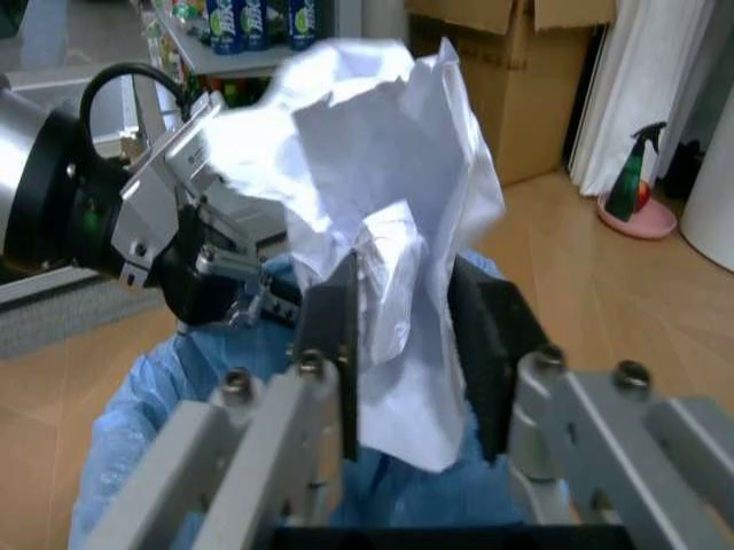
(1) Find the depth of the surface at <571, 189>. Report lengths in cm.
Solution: 128.5 centimetres.
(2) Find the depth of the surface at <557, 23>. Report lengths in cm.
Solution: 102.8 centimetres.
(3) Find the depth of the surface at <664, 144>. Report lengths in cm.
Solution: 121.2 centimetres.
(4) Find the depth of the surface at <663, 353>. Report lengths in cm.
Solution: 77.5 centimetres.
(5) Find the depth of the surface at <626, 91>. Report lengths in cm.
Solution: 110.4 centimetres.
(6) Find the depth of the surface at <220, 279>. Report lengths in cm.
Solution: 21.2 centimetres.
